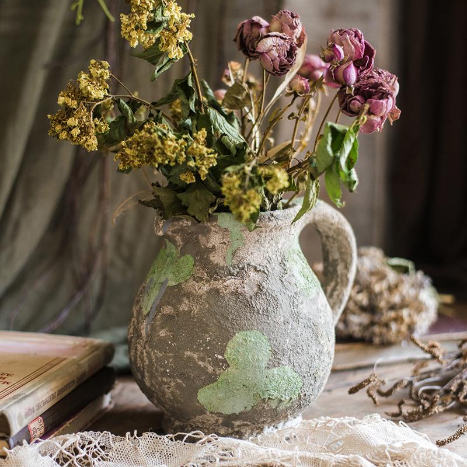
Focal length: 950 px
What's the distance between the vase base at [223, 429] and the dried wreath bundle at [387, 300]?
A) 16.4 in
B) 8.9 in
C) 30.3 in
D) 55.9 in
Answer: A
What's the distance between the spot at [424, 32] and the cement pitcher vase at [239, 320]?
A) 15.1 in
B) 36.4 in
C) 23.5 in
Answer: B
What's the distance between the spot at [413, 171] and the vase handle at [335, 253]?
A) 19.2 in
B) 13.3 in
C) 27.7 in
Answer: C
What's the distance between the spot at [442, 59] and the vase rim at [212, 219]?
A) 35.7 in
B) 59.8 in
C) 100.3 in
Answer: A
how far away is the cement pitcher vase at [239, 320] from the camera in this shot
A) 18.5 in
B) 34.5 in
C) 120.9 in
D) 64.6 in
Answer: B
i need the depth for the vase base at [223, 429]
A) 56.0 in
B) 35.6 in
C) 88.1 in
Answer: B
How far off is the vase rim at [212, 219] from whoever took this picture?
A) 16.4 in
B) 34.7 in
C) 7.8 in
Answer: B
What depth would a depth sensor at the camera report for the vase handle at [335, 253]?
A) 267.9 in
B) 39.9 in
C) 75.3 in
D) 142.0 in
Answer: B
